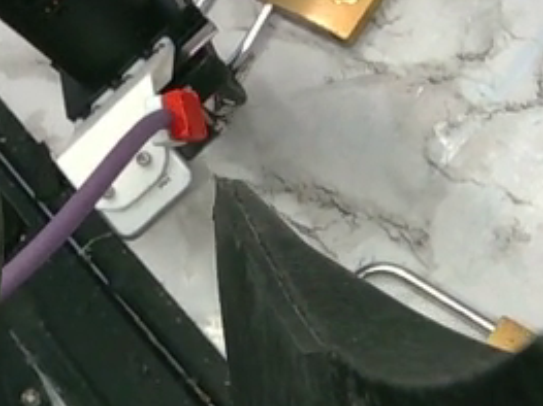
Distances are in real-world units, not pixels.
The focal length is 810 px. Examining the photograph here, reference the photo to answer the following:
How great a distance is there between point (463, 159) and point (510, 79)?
4.7cm

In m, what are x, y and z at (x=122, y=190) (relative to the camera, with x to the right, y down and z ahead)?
(-0.088, -0.007, 0.476)

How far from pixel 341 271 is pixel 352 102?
355 millimetres

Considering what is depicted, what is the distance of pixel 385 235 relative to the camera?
426 mm

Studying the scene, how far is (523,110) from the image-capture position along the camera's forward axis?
414 millimetres

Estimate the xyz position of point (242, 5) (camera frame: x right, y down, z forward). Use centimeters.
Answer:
(-1.8, -12.2, 49.4)

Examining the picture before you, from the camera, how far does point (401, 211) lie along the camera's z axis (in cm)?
42.7

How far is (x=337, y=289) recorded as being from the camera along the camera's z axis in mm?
96

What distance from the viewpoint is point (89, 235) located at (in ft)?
1.646

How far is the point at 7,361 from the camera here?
496 millimetres

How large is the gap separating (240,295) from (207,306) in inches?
13.53

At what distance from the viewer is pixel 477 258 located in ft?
1.335

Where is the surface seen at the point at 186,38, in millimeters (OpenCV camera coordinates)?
(-37, -72, 348)

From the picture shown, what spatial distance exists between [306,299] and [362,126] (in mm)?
359

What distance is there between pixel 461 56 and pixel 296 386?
1.241 feet

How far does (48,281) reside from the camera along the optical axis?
19.75 inches

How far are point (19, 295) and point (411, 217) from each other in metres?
0.247

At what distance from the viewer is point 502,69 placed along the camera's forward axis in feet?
1.389
